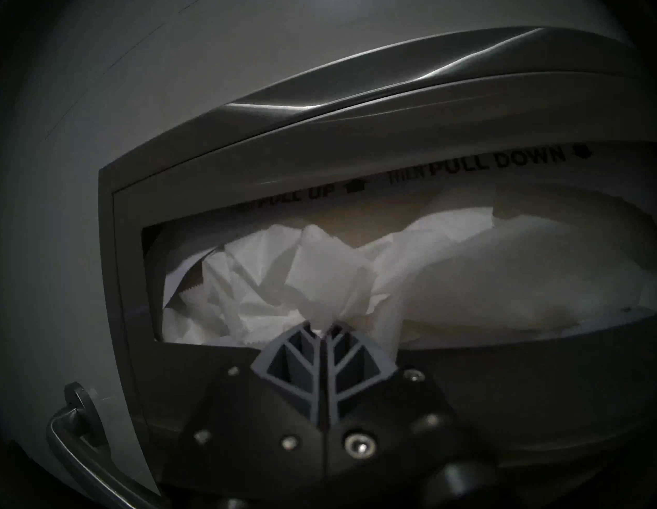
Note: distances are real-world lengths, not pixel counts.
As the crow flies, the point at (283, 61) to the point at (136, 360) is 223 millimetres.
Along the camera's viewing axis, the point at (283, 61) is 127 millimetres out.
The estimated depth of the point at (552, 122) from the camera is 84 millimetres.
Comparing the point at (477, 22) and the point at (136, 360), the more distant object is the point at (136, 360).
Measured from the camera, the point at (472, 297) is 96 millimetres away.
